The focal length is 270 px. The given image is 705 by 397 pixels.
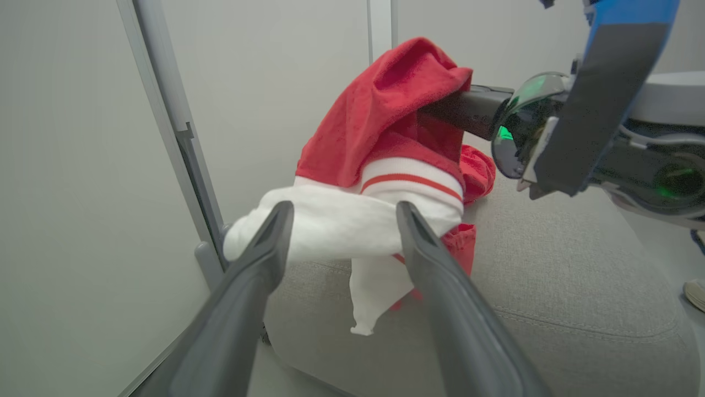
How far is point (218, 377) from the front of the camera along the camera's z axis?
52 millimetres

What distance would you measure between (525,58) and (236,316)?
1435 millimetres

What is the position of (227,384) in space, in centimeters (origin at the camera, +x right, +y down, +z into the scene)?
(-2.6, 4.0, 5.4)

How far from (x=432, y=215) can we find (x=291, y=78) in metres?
0.829

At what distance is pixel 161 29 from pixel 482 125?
597 mm

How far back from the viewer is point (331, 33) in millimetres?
1034

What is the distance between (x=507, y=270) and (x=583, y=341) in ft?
0.293

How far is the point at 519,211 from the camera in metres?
0.381

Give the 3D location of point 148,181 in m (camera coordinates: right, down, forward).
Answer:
(-0.382, -0.016, 0.492)

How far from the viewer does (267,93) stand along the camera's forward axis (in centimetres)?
75.5

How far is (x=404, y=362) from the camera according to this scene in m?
0.325

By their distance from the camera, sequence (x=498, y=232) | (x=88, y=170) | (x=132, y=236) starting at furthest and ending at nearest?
(x=132, y=236) → (x=88, y=170) → (x=498, y=232)

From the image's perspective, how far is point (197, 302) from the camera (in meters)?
0.613

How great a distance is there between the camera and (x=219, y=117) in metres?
0.620

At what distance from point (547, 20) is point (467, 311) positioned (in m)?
1.422

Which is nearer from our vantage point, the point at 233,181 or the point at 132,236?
the point at 132,236

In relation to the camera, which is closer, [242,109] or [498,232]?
[498,232]

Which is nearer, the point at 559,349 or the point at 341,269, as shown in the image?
the point at 559,349

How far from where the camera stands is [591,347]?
0.241m

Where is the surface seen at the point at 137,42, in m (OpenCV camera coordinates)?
(-0.374, -0.256, 0.446)

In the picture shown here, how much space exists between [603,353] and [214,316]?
0.341 meters

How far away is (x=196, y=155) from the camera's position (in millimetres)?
577

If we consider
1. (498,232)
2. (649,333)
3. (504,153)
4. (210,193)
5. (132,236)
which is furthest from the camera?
(210,193)
